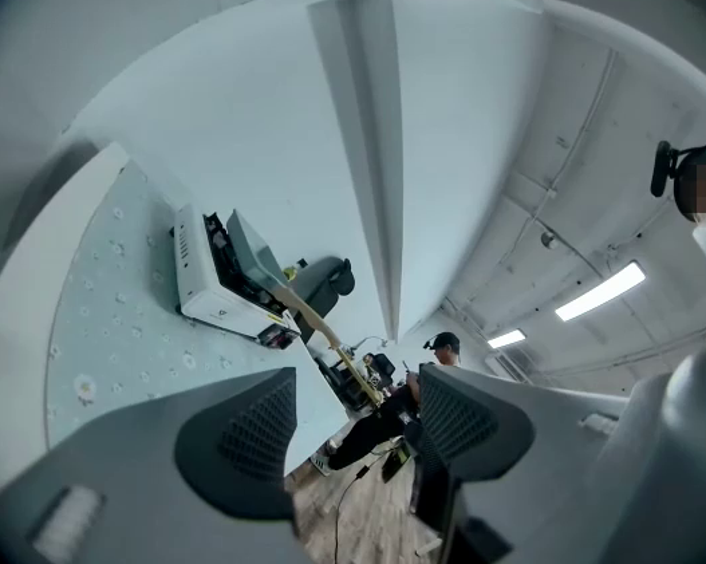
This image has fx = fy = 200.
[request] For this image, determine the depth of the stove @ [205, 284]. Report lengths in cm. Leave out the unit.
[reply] 24.7
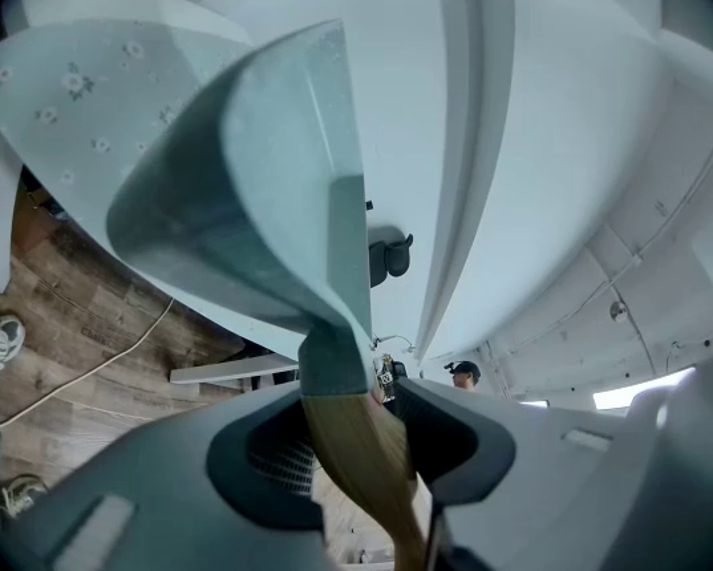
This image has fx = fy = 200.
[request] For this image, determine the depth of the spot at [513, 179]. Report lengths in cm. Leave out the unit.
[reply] 65.5
